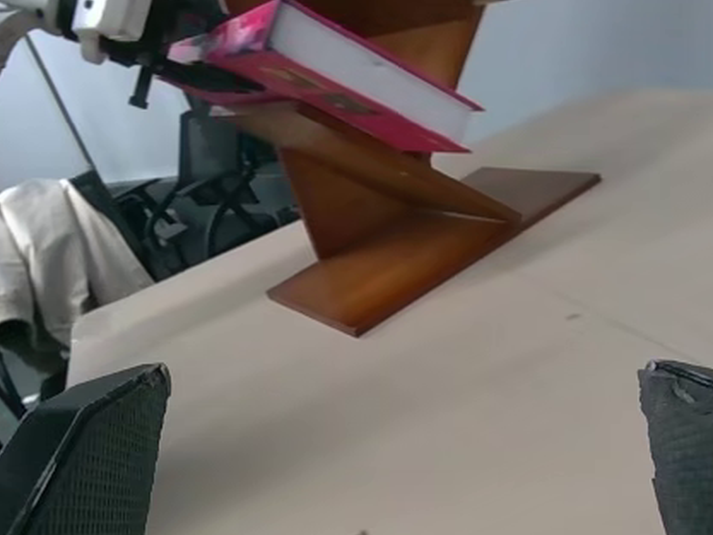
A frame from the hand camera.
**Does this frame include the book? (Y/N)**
Y.

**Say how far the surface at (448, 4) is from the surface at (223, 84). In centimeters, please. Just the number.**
19.2

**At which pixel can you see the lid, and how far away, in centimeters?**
Not in the image.

